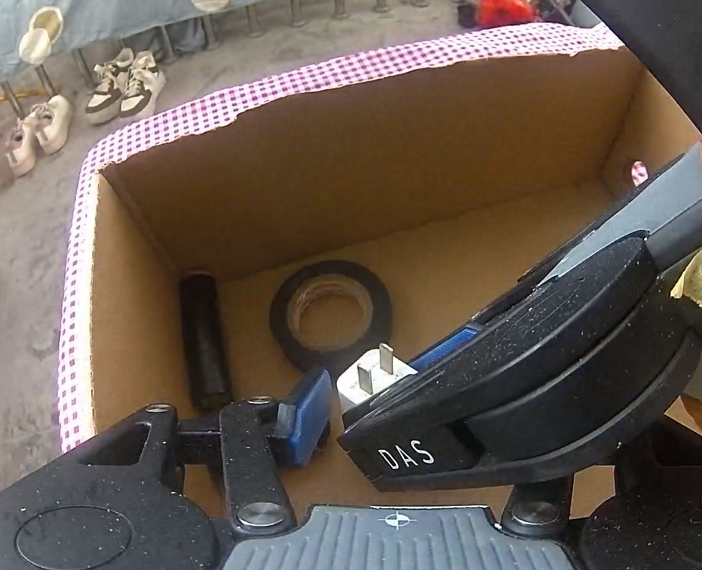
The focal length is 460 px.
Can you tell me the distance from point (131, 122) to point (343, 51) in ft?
1.992

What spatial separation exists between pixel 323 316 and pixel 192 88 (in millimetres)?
1146

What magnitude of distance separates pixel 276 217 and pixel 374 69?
0.296 feet

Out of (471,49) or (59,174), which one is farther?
(59,174)

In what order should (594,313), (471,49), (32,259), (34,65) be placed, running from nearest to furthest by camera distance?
(594,313), (471,49), (32,259), (34,65)

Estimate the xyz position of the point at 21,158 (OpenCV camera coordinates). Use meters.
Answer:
(-0.938, -0.340, 1.024)

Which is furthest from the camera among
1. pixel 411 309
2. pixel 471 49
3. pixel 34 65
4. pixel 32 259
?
pixel 34 65

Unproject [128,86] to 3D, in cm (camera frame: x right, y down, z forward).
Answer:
(-61.6, -52.6, 107.2)

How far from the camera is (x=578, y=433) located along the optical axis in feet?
0.191

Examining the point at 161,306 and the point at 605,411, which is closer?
the point at 605,411

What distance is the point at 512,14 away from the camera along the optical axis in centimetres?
97.7

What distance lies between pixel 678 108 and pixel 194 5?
1299 mm

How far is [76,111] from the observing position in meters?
1.166

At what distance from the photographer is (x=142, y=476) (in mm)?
67

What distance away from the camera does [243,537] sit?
5.7cm

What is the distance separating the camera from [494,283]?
247mm

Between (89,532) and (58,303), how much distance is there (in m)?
0.954

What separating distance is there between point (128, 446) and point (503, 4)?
124.7 cm

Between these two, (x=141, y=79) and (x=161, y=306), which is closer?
(x=161, y=306)

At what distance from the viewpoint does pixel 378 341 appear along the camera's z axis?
0.747 ft

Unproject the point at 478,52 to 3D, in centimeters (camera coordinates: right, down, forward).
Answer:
(5.8, -11.0, 19.3)

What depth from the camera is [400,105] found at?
0.200 meters

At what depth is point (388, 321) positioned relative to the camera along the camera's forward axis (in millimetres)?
234
